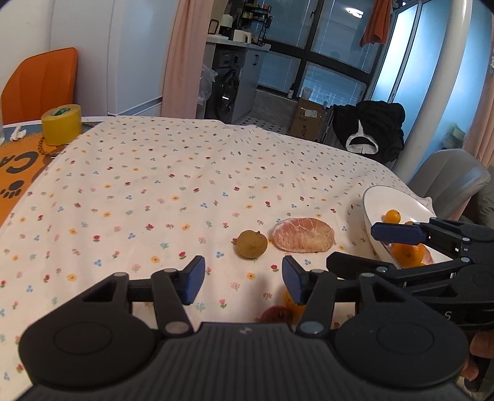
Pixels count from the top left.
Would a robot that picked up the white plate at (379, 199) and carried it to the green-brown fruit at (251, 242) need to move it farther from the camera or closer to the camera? Closer
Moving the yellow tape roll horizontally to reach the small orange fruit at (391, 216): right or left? Right
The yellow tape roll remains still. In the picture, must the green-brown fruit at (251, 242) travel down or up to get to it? Up
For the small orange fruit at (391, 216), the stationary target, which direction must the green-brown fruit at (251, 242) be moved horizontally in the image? Right
